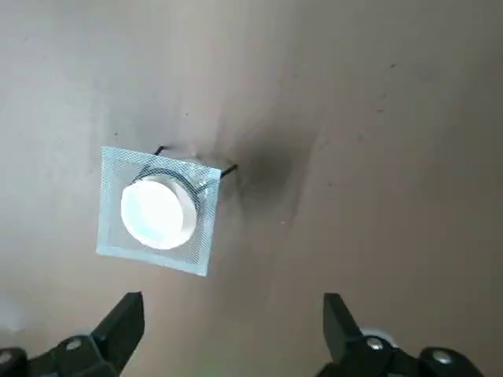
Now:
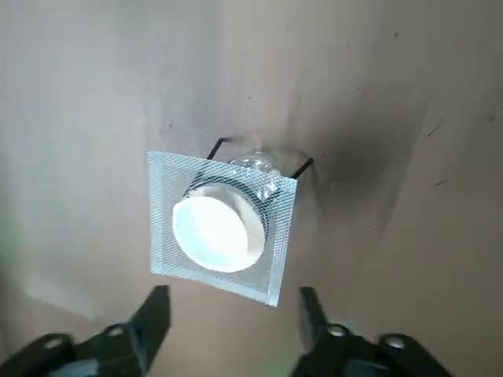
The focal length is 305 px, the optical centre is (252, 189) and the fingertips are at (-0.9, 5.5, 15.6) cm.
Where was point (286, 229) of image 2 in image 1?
[213, 211]
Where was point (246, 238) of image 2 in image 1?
[181, 218]
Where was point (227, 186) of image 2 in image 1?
[168, 176]
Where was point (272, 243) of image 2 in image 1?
[202, 224]
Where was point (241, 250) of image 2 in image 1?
[177, 229]
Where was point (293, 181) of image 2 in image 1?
[218, 171]
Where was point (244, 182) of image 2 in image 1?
[182, 174]
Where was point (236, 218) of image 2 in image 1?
[175, 200]
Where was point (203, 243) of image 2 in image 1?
[146, 221]
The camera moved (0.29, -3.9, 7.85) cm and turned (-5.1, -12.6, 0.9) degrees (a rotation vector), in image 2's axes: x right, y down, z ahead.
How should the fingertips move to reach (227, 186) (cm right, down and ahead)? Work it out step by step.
Same point in image 1: (168, 176)
Lens distortion: small
Corrected for the turn = (168, 176) rotated by (5.1, 12.6, -0.9) degrees = (236, 150)
Disparity in y = 150 - 186 = -36 px
Pixels from centre = 150 - 189 = -39 px
Depth = (focal length * move down - pixels from centre * move ahead) / disparity = (305 * (-3.9) - (-39) * 7.85) / (-36) = (-1189.5 - (-306.15)) / (-36) = -883.35 / (-36) = 24.5 cm
Right of the camera = (x - centre x) * depth / focal length = (227 - 252) * 24.5 / 305 = -2.0 cm
Down from the camera = (y - centre y) * depth / focal length = (186 - 189) * 24.5 / 305 = -0.2 cm
Offset = (right, down, depth) - fingertips = (-2.0, -0.2, 24.5) - (-0.9, 5.5, 15.6) = (-1.1, -5.7, 8.9) cm
Would closing now pinch that exact spot? no
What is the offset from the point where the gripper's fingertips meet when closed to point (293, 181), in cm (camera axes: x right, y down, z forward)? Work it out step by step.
Same point in image 1: (218, 171)
Lens distortion: small
Corrected for the turn = (218, 171) rotated by (5.1, 12.6, -0.9) degrees = (285, 143)
Disparity in y = 143 - 181 = -38 px
Pixels from centre = 143 - 189 = -46 px
Depth = (focal length * move down - pixels from centre * move ahead) / disparity = (305 * (-3.9) - (-46) * 7.85) / (-38) = (-1189.5 - (-361.1)) / (-38) = -828.4 / (-38) = 21.8 cm
Right of the camera = (x - centre x) * depth / focal length = (293 - 252) * 21.8 / 305 = 2.9 cm
Down from the camera = (y - centre y) * depth / focal length = (181 - 189) * 21.8 / 305 = -0.6 cm
Offset = (right, down, depth) - fingertips = (2.9, -0.6, 21.8) - (-0.9, 5.5, 15.6) = (3.8, -6.1, 6.2) cm
Would closing now pinch that exact spot? no
